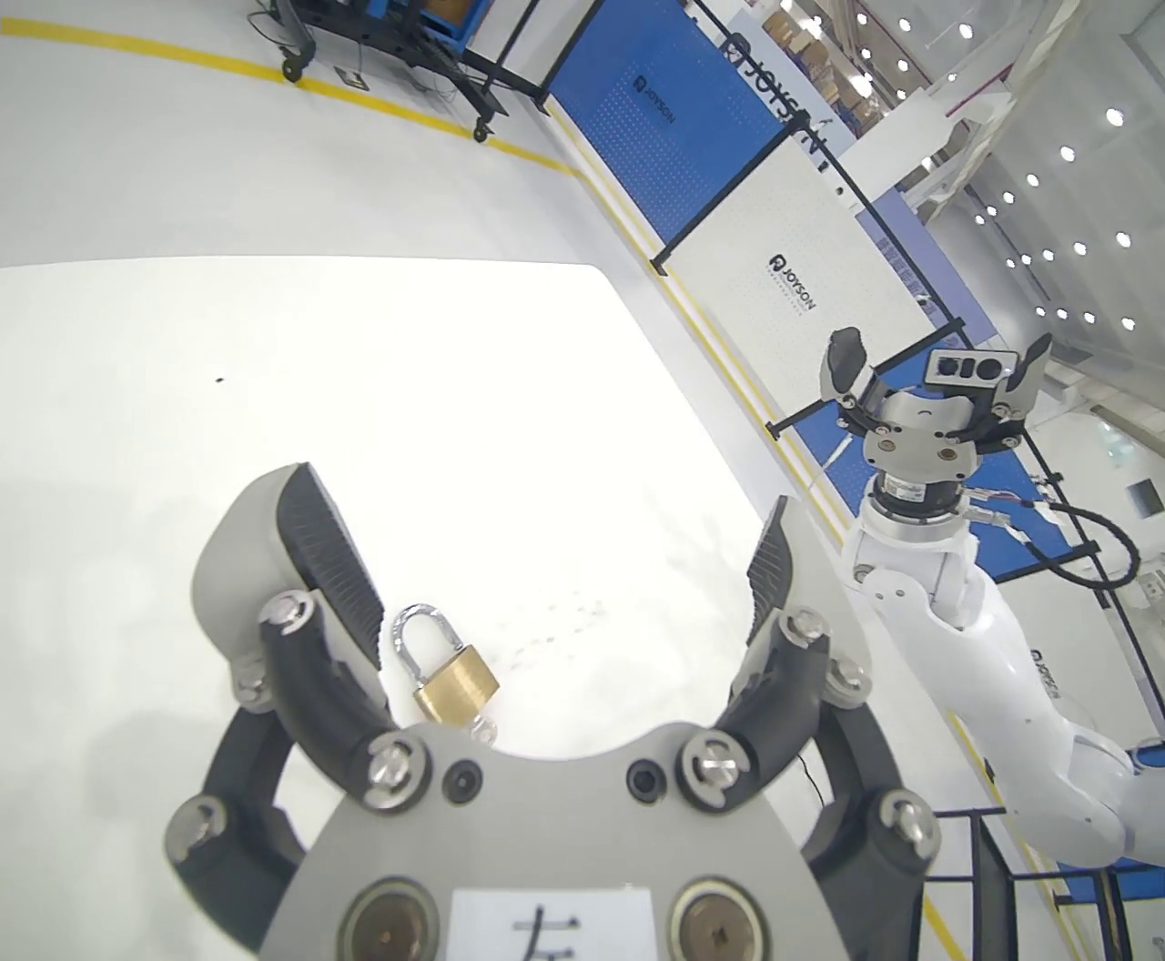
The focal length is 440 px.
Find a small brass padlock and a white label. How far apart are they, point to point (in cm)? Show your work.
Small brass padlock: at (459, 689), depth ≈ 25.5 cm
White label: at (491, 925), depth ≈ 4.6 cm
Gap in the image plane ≈ 9.2 cm
Depth gap = 25.5 − 4.6 = 20.9 cm
Straight-line distance = √(gap in the image plane² + depth gap²) = √(9.2² + 20.9²) = 22.8 cm
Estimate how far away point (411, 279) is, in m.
0.395
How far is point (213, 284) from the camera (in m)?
0.271
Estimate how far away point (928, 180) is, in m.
4.096
